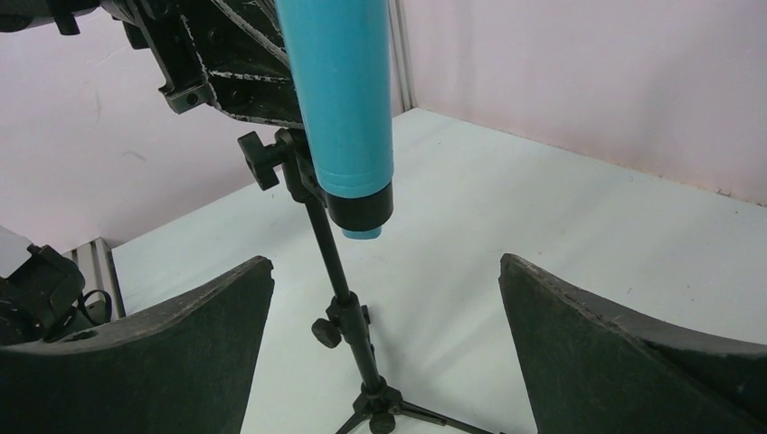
The camera sees the tripod stand at pixel (379,404) at a depth of 325 millimeters.
The side offset from the fingertips to the tripod stand at pixel (379,404) works out to 6 millimeters to the left.
